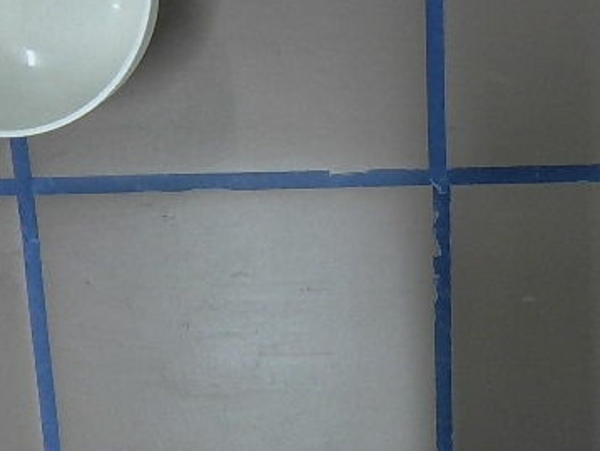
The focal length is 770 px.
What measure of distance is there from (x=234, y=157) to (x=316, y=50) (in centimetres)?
7.7

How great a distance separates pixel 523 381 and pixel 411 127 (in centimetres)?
16.6

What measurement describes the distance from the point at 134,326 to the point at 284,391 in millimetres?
98

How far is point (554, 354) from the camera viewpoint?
447 millimetres

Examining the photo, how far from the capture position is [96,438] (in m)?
0.495

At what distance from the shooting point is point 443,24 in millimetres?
424

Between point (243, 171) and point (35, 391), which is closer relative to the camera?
point (243, 171)

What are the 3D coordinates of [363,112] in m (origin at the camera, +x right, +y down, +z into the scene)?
(0.036, -0.064, 0.438)

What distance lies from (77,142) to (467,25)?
23.2 cm

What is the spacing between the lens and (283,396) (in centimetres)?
47.4

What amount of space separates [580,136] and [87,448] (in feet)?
1.155

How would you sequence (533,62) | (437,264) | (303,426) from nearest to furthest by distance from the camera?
(533,62) → (437,264) → (303,426)

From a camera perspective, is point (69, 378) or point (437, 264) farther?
point (69, 378)

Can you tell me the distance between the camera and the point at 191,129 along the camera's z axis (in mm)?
454

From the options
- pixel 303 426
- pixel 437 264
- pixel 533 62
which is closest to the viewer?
pixel 533 62

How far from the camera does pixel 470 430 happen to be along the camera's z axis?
462 mm

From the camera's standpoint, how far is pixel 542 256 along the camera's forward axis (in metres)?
0.438

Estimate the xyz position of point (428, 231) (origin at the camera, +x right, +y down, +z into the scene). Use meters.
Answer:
(0.075, 0.003, 0.444)

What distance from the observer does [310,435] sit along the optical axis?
1.563 ft

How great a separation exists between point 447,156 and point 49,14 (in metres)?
0.234

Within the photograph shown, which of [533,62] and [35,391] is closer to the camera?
[533,62]

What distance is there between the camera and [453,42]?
0.425 metres

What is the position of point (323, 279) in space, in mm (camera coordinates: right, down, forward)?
(14, 32, 458)
